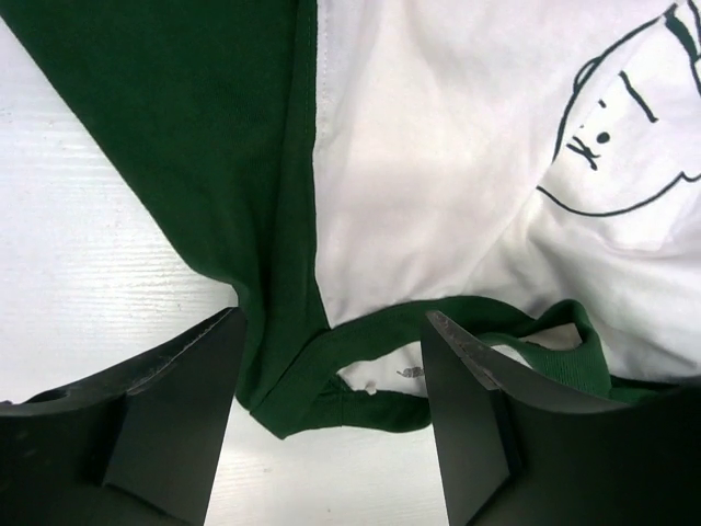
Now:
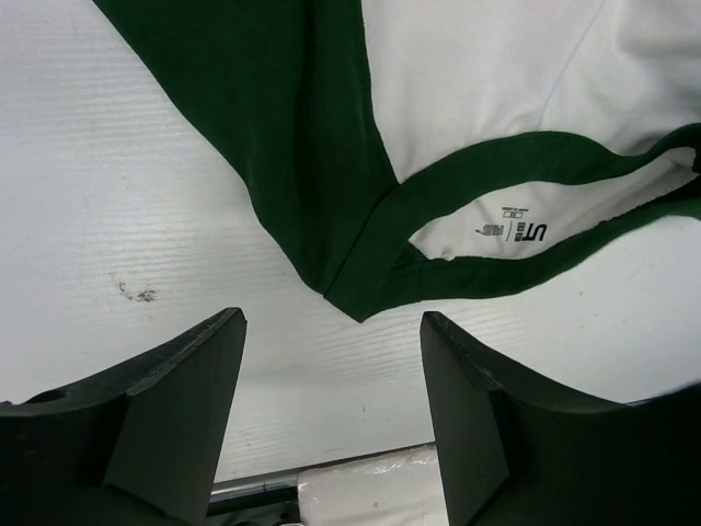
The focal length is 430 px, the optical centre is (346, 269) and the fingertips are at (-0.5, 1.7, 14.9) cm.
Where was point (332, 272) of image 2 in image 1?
[262, 396]
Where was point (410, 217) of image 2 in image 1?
[338, 357]
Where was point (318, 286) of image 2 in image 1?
[246, 404]
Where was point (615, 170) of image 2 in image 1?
[516, 332]
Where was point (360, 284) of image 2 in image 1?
[286, 406]
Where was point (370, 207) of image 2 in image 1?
[302, 344]
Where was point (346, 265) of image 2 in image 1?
[276, 392]
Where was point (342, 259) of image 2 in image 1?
[273, 386]
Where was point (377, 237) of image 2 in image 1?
[307, 370]
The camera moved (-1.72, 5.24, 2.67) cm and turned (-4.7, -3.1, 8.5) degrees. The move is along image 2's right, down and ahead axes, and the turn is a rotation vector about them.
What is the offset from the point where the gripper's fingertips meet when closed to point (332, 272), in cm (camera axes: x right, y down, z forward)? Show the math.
In image 1: (262, 396)
Lens distortion: small
Corrected for the turn = (262, 396) rotated by (4.7, 3.1, -8.5) degrees = (304, 367)
Disparity in y = 367 − 272 = 95 px
Pixels from centre = 367 − 269 = 98 px
Depth = (focal length × move down − pixels from centre × move ahead) ÷ disparity = (430 × 5.24 − 98 × 2.67) ÷ 95 = (2253.2 − 261.66) ÷ 95 = 1991.54 ÷ 95 = 21.0 cm
Right of the camera = (x − centre x) × depth ÷ focal length = (332 − 346) × 21.0 ÷ 430 = -0.7 cm
Down from the camera = (y − centre y) × depth ÷ focal length = (272 − 269) × 21.0 ÷ 430 = 0.1 cm
Offset = (right, down, depth) − fingertips = (-0.7, 0.1, 21.0) − (-0.5, 1.7, 14.9) = (-0.2, -1.6, 6.1) cm
Would the fingertips close on that exact spot? no
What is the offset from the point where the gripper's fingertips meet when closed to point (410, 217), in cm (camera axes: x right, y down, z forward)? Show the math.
In image 1: (338, 357)
Lens distortion: small
Corrected for the turn = (338, 357) rotated by (4.7, 3.1, -8.5) degrees = (372, 319)
Disparity in y = 319 − 217 = 102 px
Pixels from centre = 319 − 269 = 50 px
Depth = (focal length × move down − pixels from centre × move ahead) ÷ disparity = (430 × 5.24 − 50 × 2.67) ÷ 102 = (2253.2 − 133.5) ÷ 102 = 2119.7 ÷ 102 = 20.8 cm
Right of the camera = (x − centre x) × depth ÷ focal length = (410 − 346) × 20.8 ÷ 430 = 3.1 cm
Down from the camera = (y − centre y) × depth ÷ focal length = (217 − 269) × 20.8 ÷ 430 = -2.5 cm
Offset = (right, down, depth) − fingertips = (3.1, -2.5, 20.8) − (-0.5, 1.7, 14.9) = (3.6, -4.2, 5.9) cm
Would the fingertips close on that exact spot? no
